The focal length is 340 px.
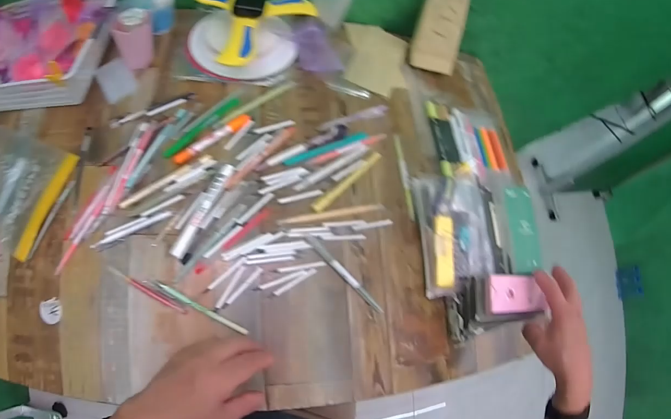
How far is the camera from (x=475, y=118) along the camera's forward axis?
0.64 m

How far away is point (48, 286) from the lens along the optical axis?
1.055 feet

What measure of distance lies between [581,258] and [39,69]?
2488 millimetres

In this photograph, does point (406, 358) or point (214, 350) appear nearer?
point (214, 350)

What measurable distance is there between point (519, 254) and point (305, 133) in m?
0.39

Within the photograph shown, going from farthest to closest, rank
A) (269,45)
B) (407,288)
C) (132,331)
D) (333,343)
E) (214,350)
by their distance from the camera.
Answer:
(269,45), (407,288), (333,343), (132,331), (214,350)

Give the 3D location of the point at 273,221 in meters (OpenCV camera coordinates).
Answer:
(-0.084, 0.016, 0.450)

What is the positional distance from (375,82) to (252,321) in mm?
458

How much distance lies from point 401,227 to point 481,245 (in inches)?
5.07

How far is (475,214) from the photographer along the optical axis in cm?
49.7

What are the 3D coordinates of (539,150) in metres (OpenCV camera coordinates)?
(1.346, -0.383, 1.900)

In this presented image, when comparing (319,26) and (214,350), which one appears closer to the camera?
(214,350)

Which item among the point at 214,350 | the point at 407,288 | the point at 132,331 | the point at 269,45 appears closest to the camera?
the point at 214,350

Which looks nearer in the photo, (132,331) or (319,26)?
(132,331)

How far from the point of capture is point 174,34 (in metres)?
0.50

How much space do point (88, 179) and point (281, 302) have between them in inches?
12.97

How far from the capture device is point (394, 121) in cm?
57.0

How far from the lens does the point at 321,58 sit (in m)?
0.57

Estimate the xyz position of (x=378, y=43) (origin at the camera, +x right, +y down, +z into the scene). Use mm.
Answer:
(91, -339, 624)

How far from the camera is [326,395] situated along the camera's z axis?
390 millimetres

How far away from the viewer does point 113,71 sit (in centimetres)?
43.7

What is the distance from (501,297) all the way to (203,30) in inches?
25.29

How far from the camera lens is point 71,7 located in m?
0.38
